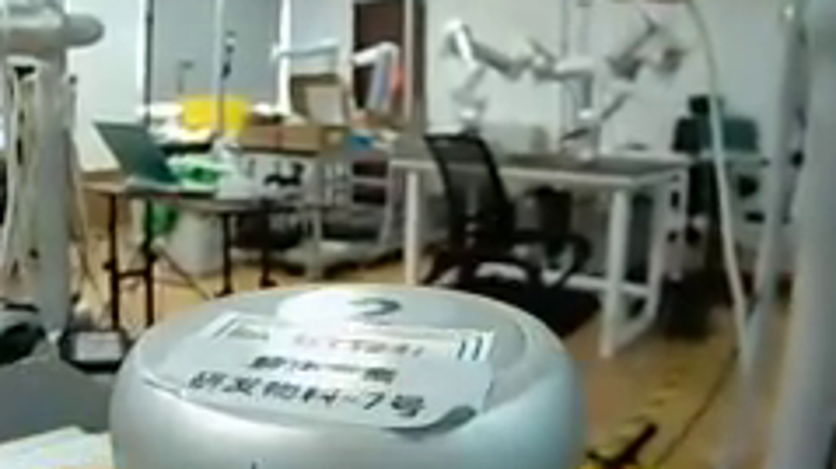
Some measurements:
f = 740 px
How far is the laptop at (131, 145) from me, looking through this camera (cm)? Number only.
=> 236.3
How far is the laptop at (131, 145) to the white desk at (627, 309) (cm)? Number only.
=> 225.5
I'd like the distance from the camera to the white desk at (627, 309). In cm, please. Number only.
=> 319.5
